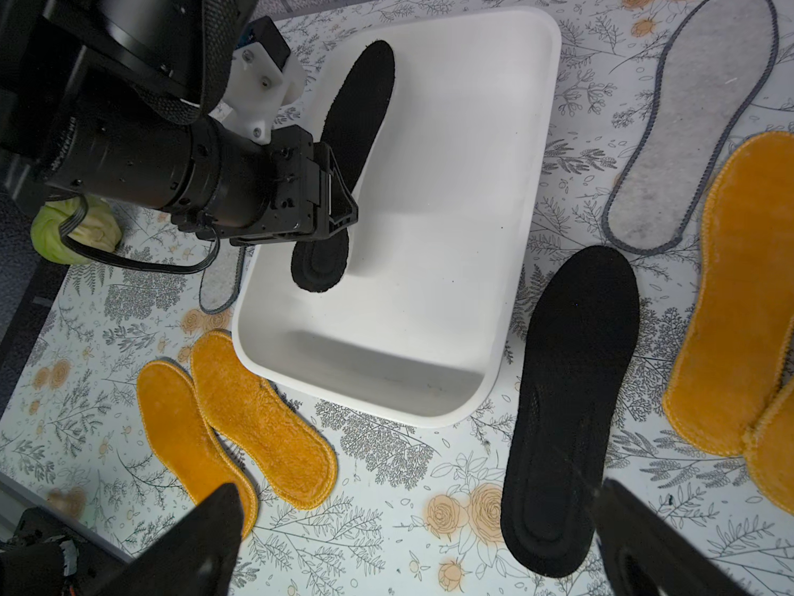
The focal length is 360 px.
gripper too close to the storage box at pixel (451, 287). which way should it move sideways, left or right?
Left.
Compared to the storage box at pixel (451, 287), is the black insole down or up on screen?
Up.
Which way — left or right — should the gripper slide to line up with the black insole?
Left.
